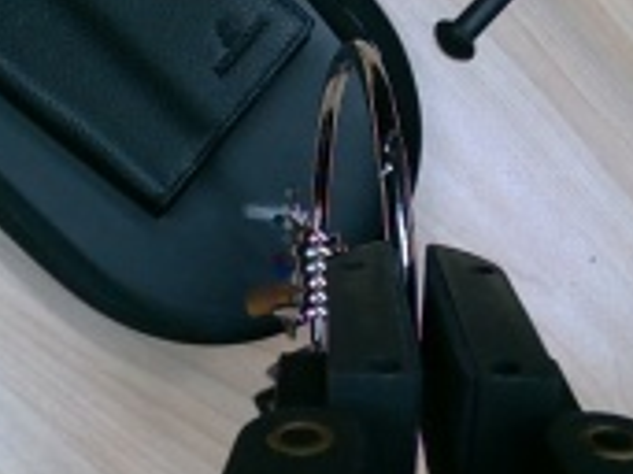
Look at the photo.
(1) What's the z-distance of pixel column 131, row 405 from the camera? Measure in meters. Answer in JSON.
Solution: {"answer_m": 0.313}
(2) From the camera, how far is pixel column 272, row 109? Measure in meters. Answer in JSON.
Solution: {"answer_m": 0.321}
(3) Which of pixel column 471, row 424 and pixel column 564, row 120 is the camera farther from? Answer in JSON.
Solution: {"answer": "pixel column 564, row 120"}
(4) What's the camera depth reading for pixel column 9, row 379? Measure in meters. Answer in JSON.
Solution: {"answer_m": 0.306}
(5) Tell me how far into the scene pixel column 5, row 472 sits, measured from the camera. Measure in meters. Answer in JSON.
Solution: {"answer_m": 0.305}
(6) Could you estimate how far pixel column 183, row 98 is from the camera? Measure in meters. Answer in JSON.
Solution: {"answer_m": 0.315}
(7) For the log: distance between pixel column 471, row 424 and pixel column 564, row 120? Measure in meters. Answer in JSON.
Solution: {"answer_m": 0.286}
